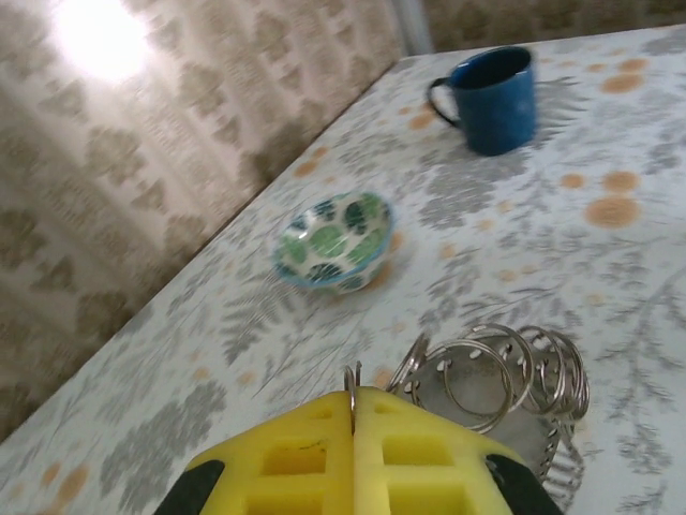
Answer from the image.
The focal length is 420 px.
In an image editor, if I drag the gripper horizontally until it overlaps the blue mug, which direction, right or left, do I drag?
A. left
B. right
B.
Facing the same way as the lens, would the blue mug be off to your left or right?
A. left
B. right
B.
